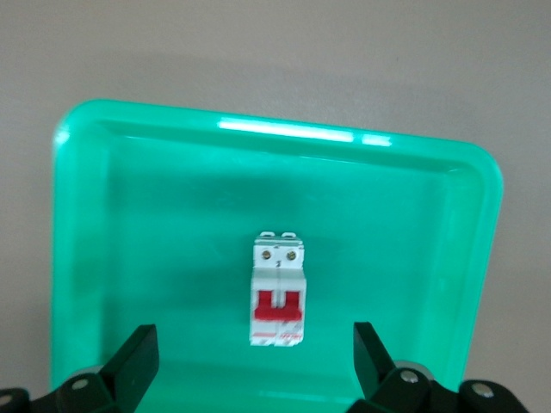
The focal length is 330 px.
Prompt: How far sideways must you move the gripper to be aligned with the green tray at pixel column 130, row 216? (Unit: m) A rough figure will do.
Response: Left: 0.11 metres.

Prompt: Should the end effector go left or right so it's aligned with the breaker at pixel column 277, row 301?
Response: Right.

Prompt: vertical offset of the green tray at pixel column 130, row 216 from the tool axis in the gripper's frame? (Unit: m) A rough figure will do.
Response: Up: 0.04 metres.

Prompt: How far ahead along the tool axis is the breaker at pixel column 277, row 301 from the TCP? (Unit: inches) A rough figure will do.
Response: About 2 inches.

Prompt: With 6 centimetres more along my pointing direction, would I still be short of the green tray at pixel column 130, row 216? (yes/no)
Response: Yes.

